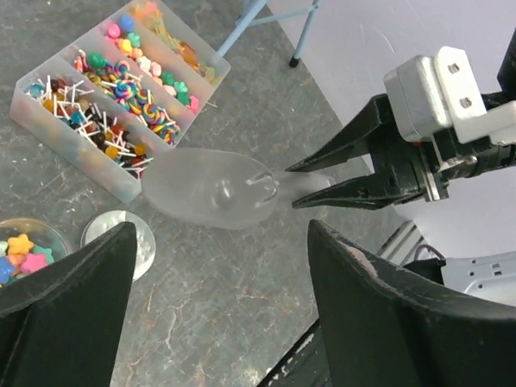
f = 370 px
lateral correction for the translucent scoop located at (210, 187) ... left by 0.009 m
fingers to the translucent scoop located at (210, 187) forward along the gripper's pointing direction ... 0.097 m
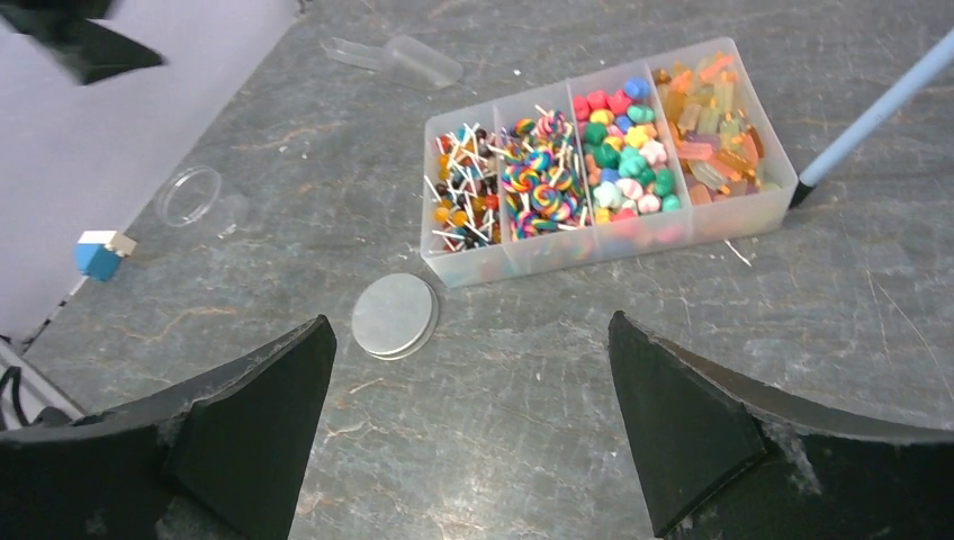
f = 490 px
lateral correction for the grey lid located at (395, 306) ... left by 0.072 m
fingers to the grey lid located at (395, 306) forward along the gripper's pointing direction ... 0.179 m
